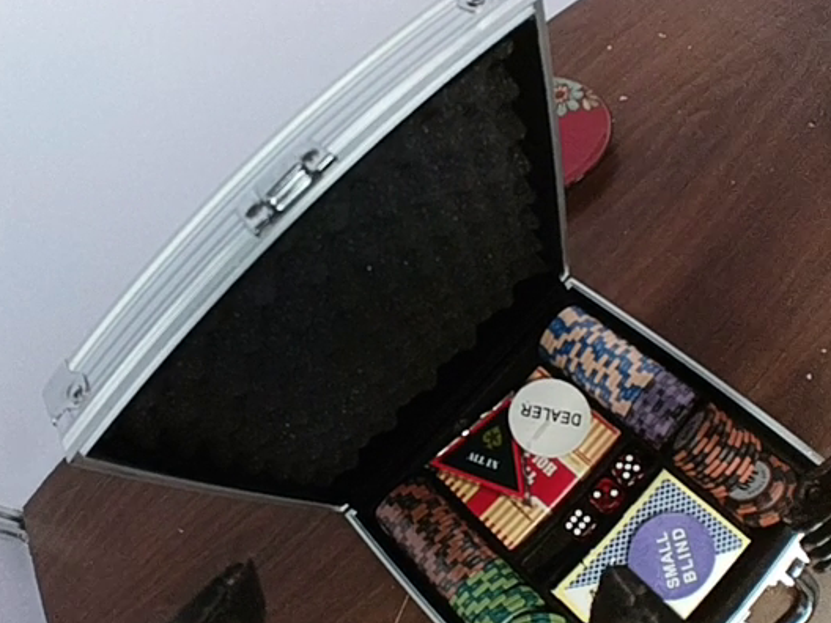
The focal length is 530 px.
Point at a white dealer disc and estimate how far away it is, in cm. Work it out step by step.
Pixel: (550, 409)
Edges: (550, 379), (550, 457)
Size in the image = 457 - 379 = 78 px
True size ≈ 4.5 cm
Distance = focal length · true size / size in the image = 530 · 4.5 / 78 = 30.6 cm
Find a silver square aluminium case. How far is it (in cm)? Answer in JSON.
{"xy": [329, 137], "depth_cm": 14.0}
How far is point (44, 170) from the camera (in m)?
0.344
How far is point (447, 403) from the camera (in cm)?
31.1
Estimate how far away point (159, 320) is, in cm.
13.5
